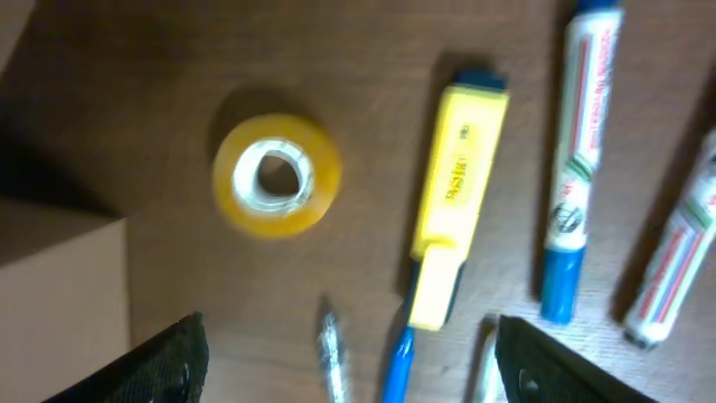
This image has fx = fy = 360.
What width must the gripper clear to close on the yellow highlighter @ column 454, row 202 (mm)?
25 mm
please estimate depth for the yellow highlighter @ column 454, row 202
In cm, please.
15.9 cm
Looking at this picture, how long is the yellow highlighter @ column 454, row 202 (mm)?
121 mm
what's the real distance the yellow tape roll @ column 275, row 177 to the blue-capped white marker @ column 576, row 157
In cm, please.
13.4 cm
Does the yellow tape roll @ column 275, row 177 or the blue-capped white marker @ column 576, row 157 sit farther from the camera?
the yellow tape roll
